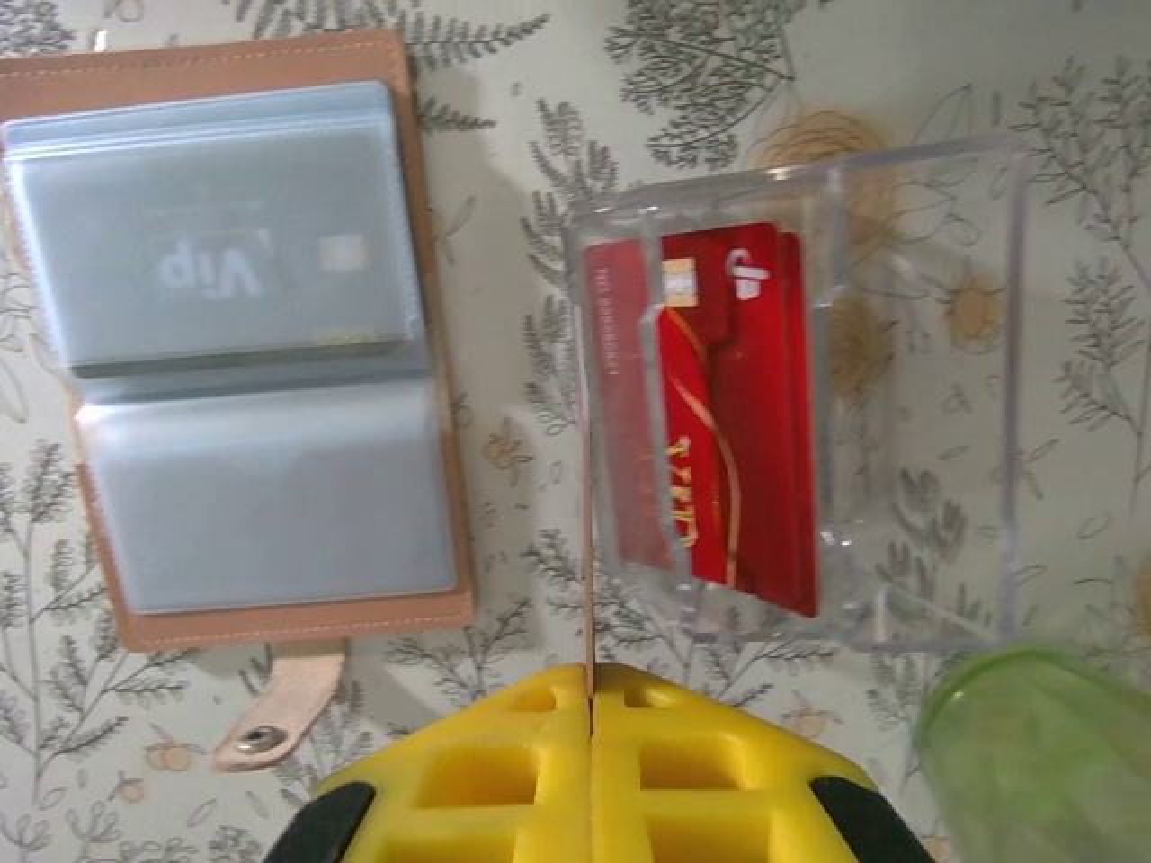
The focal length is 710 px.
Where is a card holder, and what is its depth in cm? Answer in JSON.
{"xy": [222, 198], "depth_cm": 17.1}
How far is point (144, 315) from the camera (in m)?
0.177
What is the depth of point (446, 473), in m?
0.194
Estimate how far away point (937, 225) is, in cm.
18.6
